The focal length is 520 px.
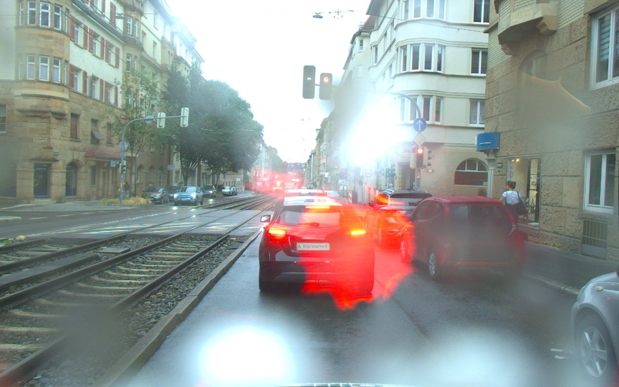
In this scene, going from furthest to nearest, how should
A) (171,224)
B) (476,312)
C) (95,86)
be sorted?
1. (95,86)
2. (171,224)
3. (476,312)

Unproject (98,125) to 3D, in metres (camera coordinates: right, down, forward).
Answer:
(-17.36, -4.97, 41.85)

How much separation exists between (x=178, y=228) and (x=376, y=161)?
30249 millimetres

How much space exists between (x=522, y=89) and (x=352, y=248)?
38.3 feet

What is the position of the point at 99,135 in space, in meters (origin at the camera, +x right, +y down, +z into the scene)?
(-17.11, -4.12, 41.48)

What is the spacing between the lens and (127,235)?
52.1 ft

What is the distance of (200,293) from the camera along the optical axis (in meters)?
7.42

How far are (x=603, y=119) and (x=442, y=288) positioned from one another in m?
6.25

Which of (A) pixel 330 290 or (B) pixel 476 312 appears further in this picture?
(B) pixel 476 312

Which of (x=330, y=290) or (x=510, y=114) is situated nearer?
(x=330, y=290)

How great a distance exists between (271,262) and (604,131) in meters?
8.70

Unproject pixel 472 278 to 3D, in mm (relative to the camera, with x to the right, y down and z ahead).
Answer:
(2748, 1469, 9081)

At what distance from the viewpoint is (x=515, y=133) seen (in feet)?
55.3

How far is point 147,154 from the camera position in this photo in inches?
2161

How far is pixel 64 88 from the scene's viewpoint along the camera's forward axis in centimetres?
3430

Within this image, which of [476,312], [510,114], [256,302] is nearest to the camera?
[256,302]

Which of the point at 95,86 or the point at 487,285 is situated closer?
the point at 487,285

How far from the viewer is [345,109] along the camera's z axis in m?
72.8

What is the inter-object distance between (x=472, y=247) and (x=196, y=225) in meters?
13.5

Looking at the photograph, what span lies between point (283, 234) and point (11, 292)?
4143 millimetres

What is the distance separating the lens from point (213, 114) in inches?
2240

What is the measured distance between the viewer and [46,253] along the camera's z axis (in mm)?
12211

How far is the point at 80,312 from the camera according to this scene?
696 centimetres
